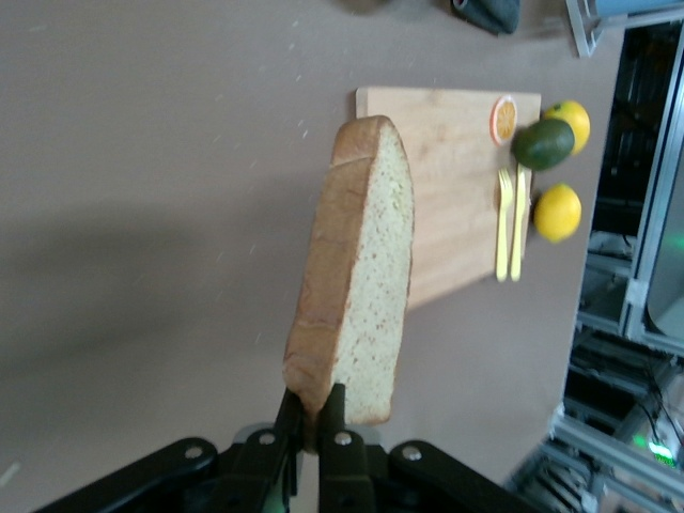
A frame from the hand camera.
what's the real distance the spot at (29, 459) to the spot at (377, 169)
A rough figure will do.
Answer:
31 centimetres.
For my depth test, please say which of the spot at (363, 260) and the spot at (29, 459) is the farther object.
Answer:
The spot at (29, 459).
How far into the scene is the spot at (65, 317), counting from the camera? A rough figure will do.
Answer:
27 centimetres.
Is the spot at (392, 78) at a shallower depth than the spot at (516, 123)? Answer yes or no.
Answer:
Yes.
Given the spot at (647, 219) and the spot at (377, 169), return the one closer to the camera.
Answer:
The spot at (377, 169).
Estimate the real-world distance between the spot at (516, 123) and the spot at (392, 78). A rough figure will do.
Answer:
22 centimetres.
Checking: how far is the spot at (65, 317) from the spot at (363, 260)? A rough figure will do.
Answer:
23 centimetres.
